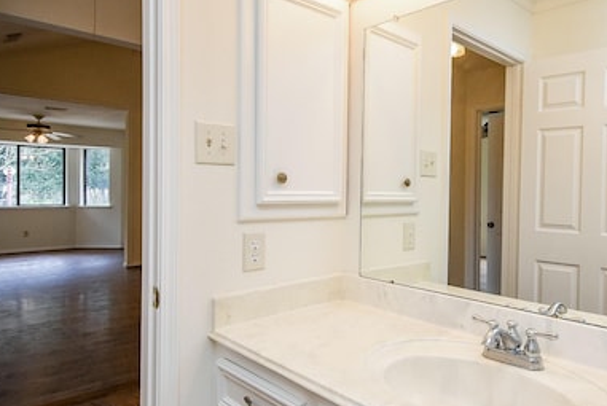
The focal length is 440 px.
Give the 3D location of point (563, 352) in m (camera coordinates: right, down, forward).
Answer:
(0.64, 0.37, 1.01)

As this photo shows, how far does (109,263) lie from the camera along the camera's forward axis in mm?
7515

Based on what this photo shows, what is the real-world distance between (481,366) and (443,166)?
2.12ft

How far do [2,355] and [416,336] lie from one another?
129 inches

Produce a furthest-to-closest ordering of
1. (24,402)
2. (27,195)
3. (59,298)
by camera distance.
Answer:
(27,195)
(59,298)
(24,402)

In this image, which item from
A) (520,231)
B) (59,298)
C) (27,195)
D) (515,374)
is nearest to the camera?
(515,374)

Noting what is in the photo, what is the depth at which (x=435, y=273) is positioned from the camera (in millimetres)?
1406

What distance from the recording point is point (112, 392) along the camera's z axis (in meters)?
2.76

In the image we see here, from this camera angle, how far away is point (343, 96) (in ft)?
5.32

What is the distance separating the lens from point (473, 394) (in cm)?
104

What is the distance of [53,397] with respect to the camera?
270cm

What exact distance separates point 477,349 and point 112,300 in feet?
15.2

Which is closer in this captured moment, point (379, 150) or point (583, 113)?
point (583, 113)

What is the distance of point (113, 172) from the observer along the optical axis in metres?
9.34

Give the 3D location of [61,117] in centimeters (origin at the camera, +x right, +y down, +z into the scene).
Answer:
(-368, -134, 730)

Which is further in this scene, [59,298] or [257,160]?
[59,298]

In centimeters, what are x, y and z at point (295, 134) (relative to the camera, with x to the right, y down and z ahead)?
(-2, -23, 149)

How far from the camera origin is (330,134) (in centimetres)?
158

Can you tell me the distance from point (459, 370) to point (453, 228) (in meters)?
0.47

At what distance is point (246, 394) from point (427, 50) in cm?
120

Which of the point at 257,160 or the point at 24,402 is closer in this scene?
the point at 257,160

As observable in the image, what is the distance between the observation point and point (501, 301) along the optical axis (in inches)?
47.1

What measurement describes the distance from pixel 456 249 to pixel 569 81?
1.93ft
